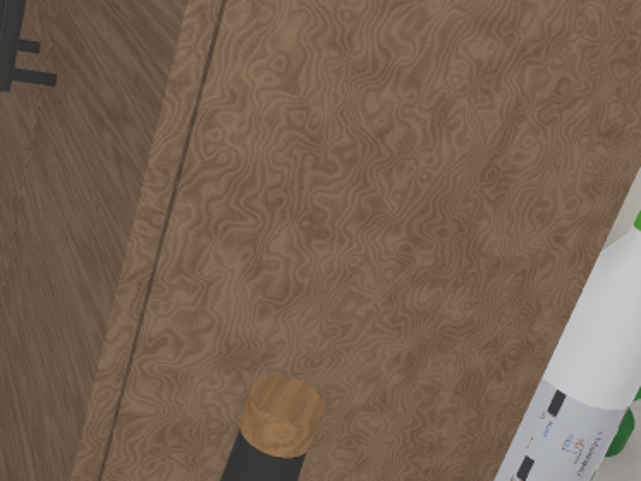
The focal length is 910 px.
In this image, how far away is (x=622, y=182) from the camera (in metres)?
0.511

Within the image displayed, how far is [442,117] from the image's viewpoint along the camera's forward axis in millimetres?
436

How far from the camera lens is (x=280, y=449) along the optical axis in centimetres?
35.3

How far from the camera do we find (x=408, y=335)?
0.501 m

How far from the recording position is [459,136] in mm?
446

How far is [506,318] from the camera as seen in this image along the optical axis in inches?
20.78

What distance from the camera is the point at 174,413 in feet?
1.507

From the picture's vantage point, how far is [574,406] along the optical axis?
2.428ft
